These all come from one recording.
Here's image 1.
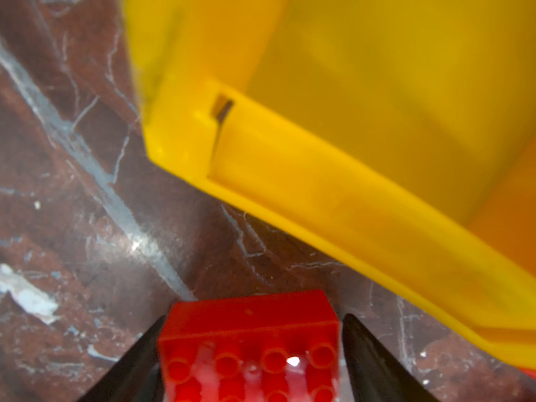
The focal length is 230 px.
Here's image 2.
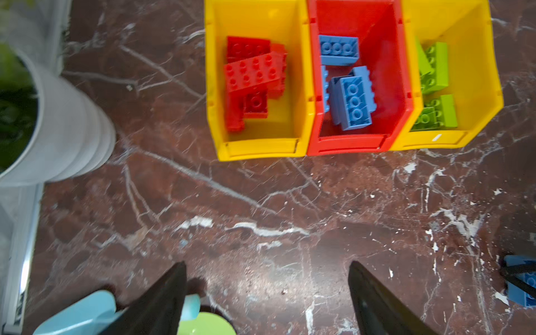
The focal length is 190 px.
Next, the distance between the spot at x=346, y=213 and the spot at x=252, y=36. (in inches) 11.2 in.
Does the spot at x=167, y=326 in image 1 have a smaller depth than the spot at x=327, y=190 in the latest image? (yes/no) Yes.
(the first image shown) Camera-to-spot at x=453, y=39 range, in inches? 3.2 in.
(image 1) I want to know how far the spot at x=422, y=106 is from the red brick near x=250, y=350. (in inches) 4.0 in.
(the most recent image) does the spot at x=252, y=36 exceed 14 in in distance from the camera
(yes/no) No.
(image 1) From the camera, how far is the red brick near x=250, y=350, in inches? 3.0 in.
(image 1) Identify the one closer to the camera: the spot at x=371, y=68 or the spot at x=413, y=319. The spot at x=371, y=68.
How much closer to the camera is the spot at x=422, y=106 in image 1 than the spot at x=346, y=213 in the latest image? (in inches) 8.1 in.
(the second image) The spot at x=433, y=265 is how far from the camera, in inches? 11.6 in.
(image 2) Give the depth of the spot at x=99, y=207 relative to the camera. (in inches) 10.5 in.
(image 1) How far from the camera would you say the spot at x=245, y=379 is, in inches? 3.0 in.
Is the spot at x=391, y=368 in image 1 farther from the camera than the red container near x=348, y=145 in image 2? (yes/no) No.
